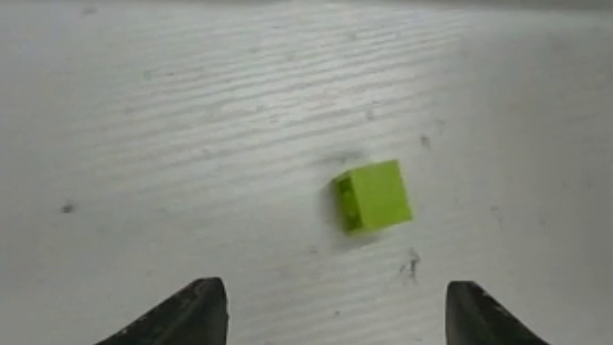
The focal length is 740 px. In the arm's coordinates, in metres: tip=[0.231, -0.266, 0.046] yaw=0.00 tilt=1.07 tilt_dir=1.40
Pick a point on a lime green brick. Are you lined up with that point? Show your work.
Lime green brick: at (372, 195)
Where the gripper would land if it went straight down: (303, 304)
Offset right in the picture ≈ 0.013 m
Offset up in the picture ≈ 0.026 m
Picture right, in the arm's axes = (cos(yaw), sin(yaw)) = (cos(0.00), sin(0.00)) = (1.000, 0.000)
Picture up, in the arm's axes = (-sin(yaw), cos(yaw)) = (0.000, 1.000)
Move = offset right * picture right + offset up * picture up = 0.013 * (1.000, 0.000) + 0.026 * (0.000, 1.000) = (0.013, 0.026) m
New position = tip + move = (0.231, -0.266) + (0.013, 0.026) = (0.244, -0.240) m
Distance to move = sqrt(0.013^2 + 0.026^2) = 0.029 m
Lined up (within 0.02 m)? 0.029 >= 0.02, so no
